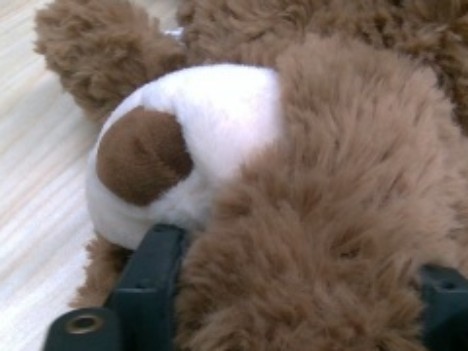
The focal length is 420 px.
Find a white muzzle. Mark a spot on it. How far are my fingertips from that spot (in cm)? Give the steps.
Where the fingertips would meet: at (275, 260), depth ≈ 11.4 cm
White muzzle: at (197, 123), depth ≈ 9.5 cm
Forward = object depth − fingertip depth = 9.5 − 11.4 = -1.9 cm
Right of the fingertips ≈ -1.9 cm
Down from the fingertips ≈ -3.2 cm
Total distance = √(forward² + right² + down²) = √((-1.9)² + (-1.9)² + (-3.2)²) = 4.2 cm
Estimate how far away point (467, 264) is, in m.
0.099
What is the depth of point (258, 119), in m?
0.093
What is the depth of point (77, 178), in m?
0.190
